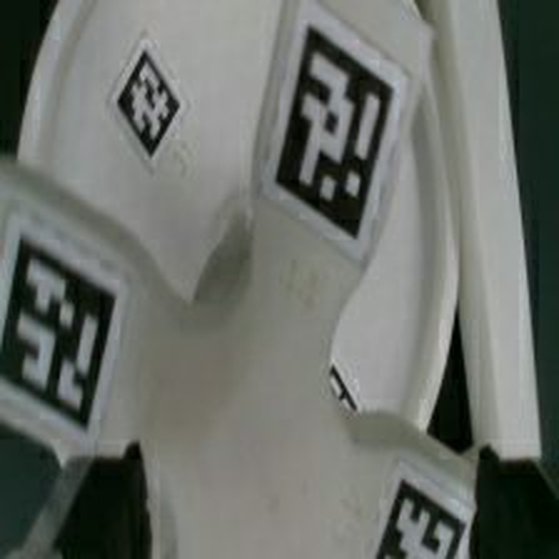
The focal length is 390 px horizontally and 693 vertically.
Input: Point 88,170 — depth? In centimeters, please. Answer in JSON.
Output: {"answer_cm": 18.7}
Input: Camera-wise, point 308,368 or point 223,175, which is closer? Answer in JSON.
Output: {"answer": "point 308,368"}
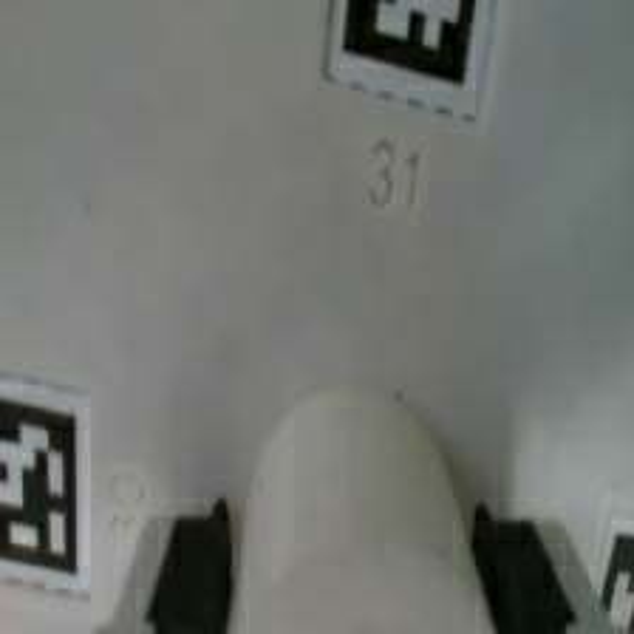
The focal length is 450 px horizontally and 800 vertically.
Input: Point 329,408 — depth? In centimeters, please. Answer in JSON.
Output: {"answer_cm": 7.4}
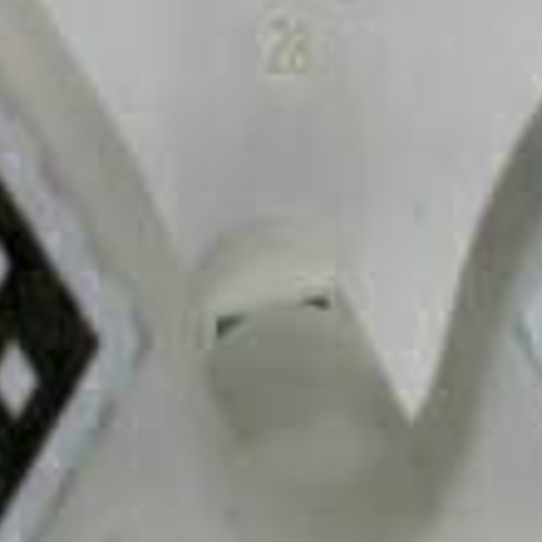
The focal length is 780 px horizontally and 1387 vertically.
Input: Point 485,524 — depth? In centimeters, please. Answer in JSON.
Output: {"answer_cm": 6.3}
